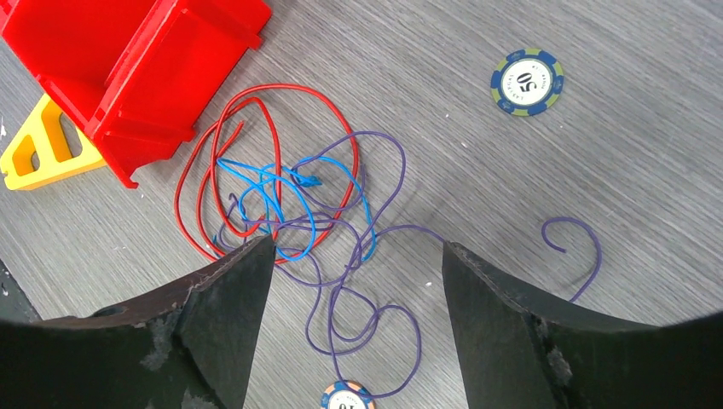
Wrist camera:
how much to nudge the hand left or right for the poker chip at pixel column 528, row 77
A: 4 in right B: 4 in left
A
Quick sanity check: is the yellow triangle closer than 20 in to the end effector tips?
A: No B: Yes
B
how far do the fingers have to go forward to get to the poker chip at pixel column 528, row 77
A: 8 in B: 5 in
B
